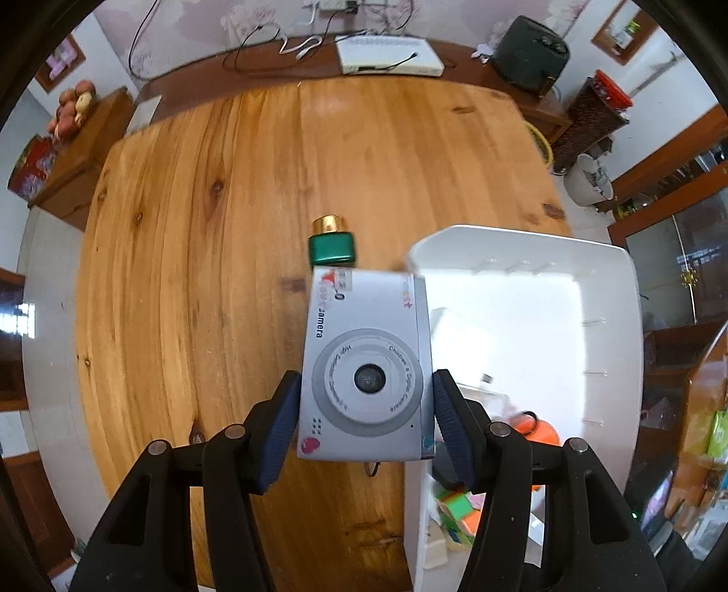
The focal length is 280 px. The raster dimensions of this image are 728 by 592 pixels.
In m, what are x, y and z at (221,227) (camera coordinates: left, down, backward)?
(0.145, -0.078, -0.248)

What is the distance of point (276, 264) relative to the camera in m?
0.246

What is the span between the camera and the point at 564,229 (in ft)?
0.920

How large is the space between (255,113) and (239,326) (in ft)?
0.872

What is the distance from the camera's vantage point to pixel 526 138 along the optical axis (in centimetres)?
29.9

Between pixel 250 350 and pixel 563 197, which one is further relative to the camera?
pixel 563 197

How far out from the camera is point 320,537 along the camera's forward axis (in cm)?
20.7

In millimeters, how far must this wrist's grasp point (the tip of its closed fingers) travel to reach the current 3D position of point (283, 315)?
133

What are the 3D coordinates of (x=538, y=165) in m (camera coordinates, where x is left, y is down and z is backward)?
(-0.235, -0.188, -0.293)

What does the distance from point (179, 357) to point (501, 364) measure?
0.315 metres

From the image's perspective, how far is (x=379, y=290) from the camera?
126 millimetres

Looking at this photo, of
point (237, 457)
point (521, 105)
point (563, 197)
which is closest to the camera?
point (237, 457)

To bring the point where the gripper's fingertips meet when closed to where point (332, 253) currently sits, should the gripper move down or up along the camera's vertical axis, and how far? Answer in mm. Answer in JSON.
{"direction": "up", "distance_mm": 74}

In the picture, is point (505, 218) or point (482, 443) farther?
point (505, 218)

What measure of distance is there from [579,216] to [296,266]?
1.491 m

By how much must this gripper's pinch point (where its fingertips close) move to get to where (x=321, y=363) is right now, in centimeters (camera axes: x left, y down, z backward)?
(1.7, -1.1, 2.1)

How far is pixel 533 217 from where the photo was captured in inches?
10.91

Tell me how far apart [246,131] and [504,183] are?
316 mm

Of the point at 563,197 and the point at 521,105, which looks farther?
the point at 563,197

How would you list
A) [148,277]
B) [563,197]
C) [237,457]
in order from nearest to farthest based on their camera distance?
1. [237,457]
2. [148,277]
3. [563,197]

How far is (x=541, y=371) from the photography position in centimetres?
24.8

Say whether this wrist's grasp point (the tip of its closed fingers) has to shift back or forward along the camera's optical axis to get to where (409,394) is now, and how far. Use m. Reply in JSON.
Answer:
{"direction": "back", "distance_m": 0.024}

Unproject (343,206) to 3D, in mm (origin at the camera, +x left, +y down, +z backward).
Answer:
(21, -96, -260)

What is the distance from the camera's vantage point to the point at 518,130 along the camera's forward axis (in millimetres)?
301

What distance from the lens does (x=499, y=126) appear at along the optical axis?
29.7 cm

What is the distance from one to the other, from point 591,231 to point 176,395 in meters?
1.678

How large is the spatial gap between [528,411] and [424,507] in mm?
151
